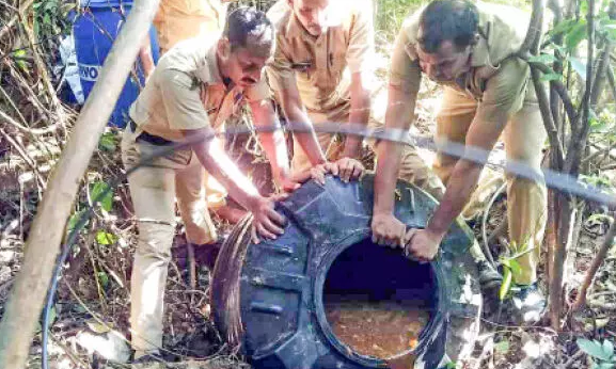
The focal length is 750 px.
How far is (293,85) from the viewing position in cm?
417

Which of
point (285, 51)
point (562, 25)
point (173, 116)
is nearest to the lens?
point (562, 25)

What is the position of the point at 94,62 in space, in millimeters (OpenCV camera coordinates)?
(-1438, -824, 4982)

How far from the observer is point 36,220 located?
1002 mm

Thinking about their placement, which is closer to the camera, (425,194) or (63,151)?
(63,151)

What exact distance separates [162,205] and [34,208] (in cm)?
124

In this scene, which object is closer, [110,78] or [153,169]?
[110,78]

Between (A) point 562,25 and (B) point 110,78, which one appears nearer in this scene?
(B) point 110,78

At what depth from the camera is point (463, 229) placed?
3.59m

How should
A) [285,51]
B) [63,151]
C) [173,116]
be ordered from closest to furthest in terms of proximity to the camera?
[63,151] → [173,116] → [285,51]

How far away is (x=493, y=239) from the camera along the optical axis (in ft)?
14.7

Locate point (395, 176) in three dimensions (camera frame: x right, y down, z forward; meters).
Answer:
(0.40, -0.04, 3.49)

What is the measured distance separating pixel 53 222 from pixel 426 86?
4.92m

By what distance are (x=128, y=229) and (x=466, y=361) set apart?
2018 mm

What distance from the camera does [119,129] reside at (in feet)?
16.0

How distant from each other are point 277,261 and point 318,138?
1516 mm

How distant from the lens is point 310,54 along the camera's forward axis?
14.2 ft

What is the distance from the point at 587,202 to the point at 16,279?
3.85m

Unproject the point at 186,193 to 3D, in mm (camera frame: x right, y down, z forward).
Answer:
(-694, 52, 4249)

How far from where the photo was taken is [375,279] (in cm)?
385

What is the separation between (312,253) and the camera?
336cm

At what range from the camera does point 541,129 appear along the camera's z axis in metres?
3.95

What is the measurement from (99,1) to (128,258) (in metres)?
1.78
